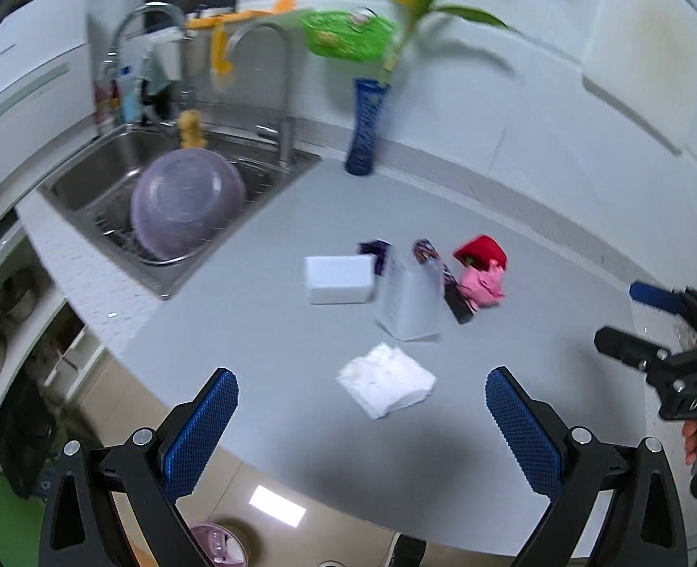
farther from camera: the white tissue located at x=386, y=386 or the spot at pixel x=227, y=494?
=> spot at pixel x=227, y=494
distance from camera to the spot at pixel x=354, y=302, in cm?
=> 33.8
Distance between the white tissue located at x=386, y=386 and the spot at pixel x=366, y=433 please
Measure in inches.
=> 1.9
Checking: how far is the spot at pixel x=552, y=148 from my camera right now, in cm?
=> 38.5
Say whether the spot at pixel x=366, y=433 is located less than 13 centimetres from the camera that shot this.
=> no
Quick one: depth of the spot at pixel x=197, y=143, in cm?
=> 49.6
